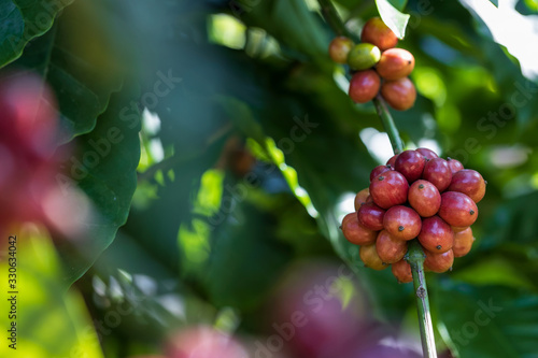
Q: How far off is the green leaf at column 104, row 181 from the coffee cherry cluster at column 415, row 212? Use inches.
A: 5.2 inches
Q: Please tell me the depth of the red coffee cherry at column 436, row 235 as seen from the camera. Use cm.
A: 30.9 centimetres
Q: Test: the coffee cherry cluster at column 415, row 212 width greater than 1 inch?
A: yes
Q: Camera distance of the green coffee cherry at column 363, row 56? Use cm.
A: 36.5 centimetres
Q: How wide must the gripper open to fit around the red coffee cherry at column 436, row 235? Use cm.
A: 1.3 centimetres
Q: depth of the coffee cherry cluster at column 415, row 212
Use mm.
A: 315 millimetres
